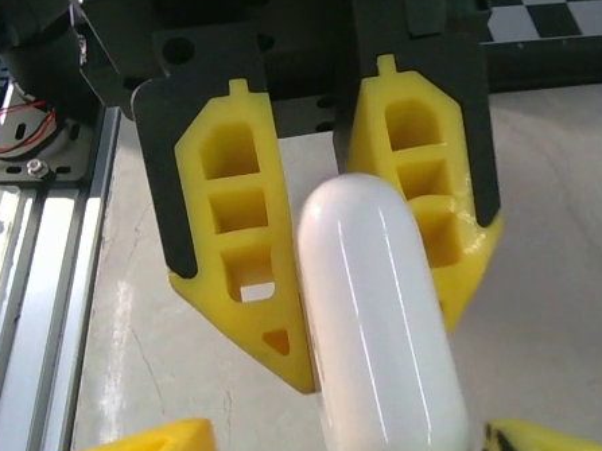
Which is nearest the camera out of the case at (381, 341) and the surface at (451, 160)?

That would be the case at (381, 341).

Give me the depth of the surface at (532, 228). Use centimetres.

About 39 centimetres from the camera.

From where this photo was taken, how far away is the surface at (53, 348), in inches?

I'd estimate 14 inches.

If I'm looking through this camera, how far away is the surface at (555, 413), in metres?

The camera is 0.33 metres from the surface at (555, 413).

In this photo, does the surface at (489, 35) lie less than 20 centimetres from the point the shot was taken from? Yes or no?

No

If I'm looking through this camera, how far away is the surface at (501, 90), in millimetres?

451 millimetres or so.

